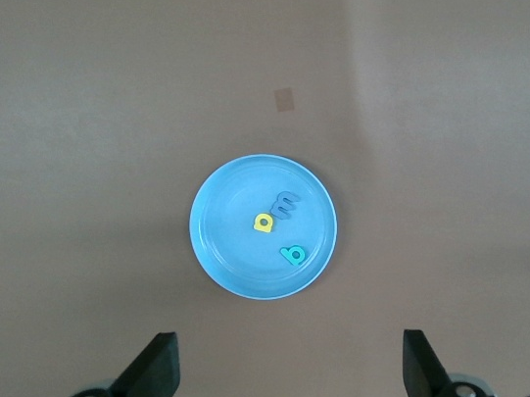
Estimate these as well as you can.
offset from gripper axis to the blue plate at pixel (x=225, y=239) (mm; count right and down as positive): [-117, 33]
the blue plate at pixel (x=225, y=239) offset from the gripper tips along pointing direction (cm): 37
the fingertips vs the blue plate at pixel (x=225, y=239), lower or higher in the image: lower
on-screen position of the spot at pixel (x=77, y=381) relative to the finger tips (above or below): below
